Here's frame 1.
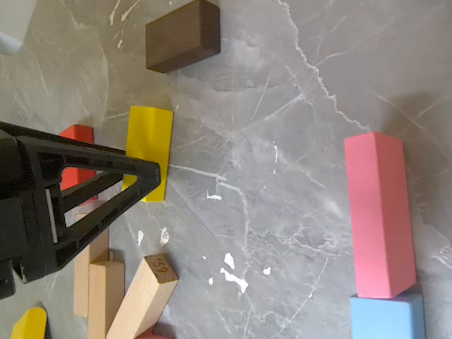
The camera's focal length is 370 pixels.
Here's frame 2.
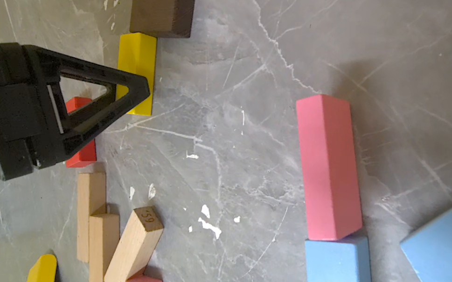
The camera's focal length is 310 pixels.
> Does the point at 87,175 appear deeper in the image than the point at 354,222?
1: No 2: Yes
2
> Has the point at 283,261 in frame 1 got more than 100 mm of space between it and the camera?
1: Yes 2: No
1
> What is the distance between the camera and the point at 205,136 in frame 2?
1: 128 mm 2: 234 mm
2
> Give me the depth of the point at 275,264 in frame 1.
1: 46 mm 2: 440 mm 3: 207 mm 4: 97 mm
3
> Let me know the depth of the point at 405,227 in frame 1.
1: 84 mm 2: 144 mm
2
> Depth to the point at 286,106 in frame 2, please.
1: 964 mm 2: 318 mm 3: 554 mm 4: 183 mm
4
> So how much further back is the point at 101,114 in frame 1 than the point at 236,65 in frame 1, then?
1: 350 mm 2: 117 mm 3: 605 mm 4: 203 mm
2
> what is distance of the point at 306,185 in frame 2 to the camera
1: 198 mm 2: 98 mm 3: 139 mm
3
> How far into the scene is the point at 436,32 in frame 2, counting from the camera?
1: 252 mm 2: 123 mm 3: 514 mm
2
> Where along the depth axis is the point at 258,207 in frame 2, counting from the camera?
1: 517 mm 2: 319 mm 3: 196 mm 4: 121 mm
3
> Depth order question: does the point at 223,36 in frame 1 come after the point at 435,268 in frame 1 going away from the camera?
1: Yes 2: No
1
